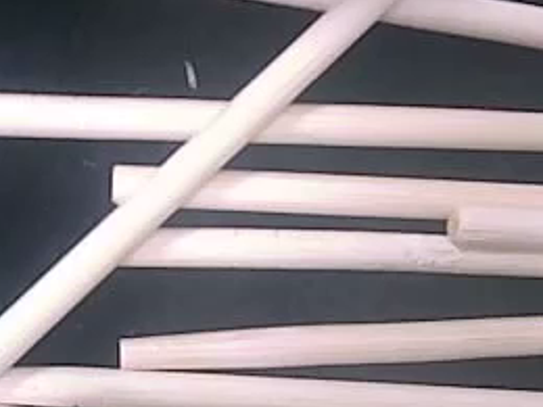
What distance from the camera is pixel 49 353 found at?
130mm

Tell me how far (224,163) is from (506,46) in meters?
0.047

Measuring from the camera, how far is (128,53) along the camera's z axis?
0.457ft

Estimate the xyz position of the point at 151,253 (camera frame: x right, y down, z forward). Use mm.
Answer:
(-17, 7, 133)

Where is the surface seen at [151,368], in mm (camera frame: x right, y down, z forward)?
(-17, 23, 132)

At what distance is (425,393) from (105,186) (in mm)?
55

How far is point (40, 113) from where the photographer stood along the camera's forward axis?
13.3 cm

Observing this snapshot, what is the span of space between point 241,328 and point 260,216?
0.055 ft

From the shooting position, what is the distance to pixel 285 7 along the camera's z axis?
0.145 metres

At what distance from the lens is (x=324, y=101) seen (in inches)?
5.63

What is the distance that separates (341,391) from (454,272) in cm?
2.4

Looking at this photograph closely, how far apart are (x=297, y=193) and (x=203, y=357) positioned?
0.089ft

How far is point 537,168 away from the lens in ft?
0.481

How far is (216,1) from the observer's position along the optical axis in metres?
0.143

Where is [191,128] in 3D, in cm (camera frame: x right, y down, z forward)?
(-1.1, -1.1, 13.6)

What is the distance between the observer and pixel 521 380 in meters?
0.141

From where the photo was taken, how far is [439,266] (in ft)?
0.459

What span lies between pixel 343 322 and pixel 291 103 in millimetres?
32
